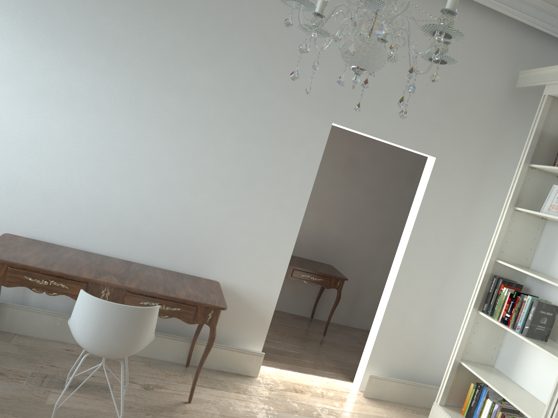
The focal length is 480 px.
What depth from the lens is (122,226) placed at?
3370 mm

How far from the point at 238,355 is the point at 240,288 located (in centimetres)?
50

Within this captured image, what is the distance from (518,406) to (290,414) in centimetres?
146

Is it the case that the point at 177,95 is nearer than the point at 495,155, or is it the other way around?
the point at 177,95

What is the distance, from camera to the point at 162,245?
3.45 m

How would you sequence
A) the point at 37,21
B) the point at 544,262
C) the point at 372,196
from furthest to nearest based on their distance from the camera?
the point at 372,196
the point at 544,262
the point at 37,21

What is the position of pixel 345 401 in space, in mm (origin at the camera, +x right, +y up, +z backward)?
(510, -1484, -3722)

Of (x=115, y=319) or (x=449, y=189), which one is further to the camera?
(x=449, y=189)

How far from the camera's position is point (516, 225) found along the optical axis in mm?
3600

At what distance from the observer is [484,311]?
3598 millimetres

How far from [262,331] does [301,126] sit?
1586mm

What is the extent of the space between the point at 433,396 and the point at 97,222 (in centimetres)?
303

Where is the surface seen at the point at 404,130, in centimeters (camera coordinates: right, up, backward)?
(96, 60, -371)

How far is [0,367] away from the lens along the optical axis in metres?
2.81

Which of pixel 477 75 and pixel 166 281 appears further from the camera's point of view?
pixel 477 75

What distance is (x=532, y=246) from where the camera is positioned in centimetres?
366

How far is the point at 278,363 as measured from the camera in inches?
159

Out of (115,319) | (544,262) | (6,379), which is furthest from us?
(544,262)

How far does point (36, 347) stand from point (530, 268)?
11.7 feet

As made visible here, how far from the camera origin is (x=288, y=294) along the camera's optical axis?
17.9 ft

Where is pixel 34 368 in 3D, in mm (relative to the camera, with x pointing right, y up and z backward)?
(-1471, -961, -2903)

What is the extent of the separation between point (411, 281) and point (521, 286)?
2.62 feet

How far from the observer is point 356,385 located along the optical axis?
4045 millimetres
